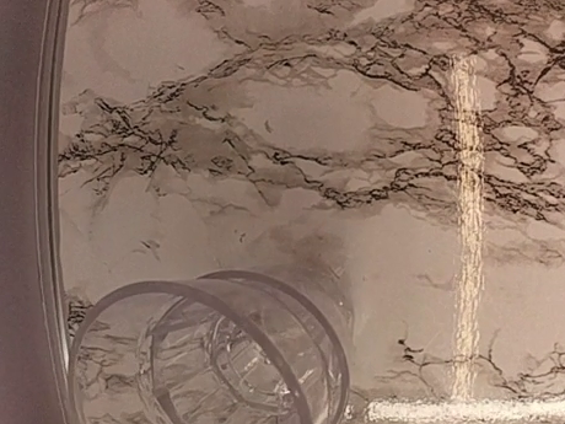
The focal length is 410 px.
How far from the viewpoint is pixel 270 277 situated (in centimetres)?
23.9

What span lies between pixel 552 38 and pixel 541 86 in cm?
3.3

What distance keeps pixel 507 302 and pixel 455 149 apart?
0.294 ft

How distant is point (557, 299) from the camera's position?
0.633ft

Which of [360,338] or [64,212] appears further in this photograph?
[64,212]

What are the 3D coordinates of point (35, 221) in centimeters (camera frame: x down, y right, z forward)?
(0.5, -21.6, 31.9)

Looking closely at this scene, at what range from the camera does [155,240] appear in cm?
26.2

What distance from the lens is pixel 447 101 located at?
0.211m

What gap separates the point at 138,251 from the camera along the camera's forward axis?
26.7 cm

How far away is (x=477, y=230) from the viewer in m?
0.207

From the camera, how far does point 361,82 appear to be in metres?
0.224

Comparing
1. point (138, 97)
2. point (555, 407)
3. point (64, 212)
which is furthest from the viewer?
point (64, 212)

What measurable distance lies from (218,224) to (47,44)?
0.232m

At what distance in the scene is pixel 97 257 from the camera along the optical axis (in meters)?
0.277

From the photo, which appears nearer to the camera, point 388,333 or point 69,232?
point 388,333

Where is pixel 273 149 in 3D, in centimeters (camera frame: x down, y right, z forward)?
(-3.6, -0.5, 23.9)

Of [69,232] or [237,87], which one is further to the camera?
[69,232]

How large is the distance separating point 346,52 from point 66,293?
0.263 metres

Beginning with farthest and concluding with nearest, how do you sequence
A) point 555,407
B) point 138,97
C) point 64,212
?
point 64,212, point 138,97, point 555,407

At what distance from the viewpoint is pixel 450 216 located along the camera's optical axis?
0.692 feet

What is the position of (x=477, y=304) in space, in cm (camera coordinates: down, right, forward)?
(4.9, 10.7, 20.7)

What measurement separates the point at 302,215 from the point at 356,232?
32 mm

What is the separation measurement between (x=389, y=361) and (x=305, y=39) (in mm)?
194
